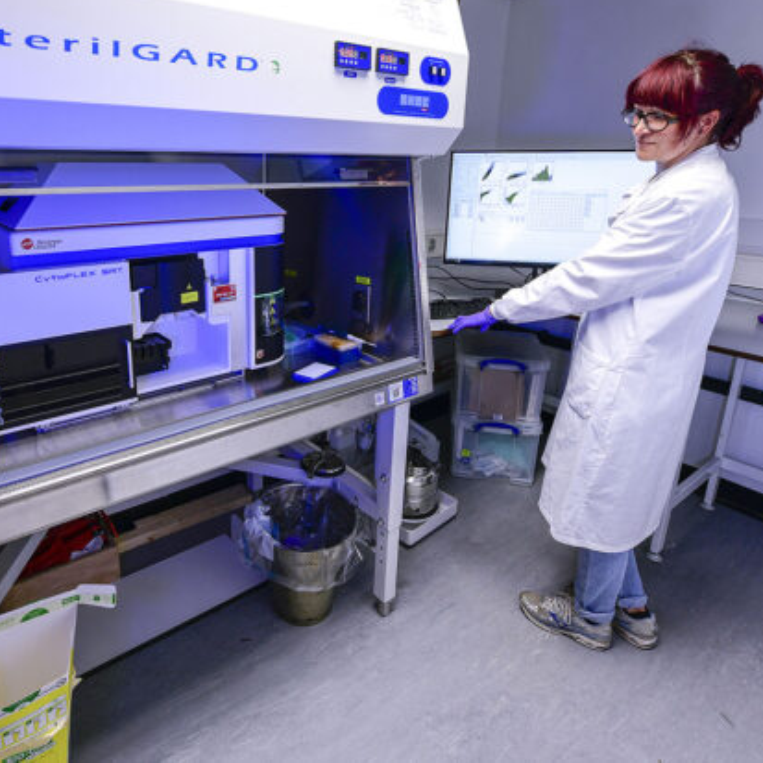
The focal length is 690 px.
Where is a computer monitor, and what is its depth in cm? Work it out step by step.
Pixel: (534, 202)
Edge pixels: (448, 224), (654, 172)
Apparent span = √((654 − 448)² + (224 − 172)²) = 212 px
Physical span ≈ 57.0 cm
Distance = focal length × physical span ÷ apparent span = 690 × 57.0 ÷ 212 = 185.5 cm
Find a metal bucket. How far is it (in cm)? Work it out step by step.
Pixel: (307, 549)
Edge pixels: (302, 623), (313, 486)
Apparent span = √((313 − 302)² + (623 − 486)²) = 137 px
Physical span ≈ 28.4 cm
Distance = focal length × physical span ÷ apparent span = 690 × 28.4 ÷ 137 = 143.0 cm
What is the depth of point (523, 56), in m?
2.281
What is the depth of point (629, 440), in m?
1.232
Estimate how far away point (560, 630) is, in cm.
141.4
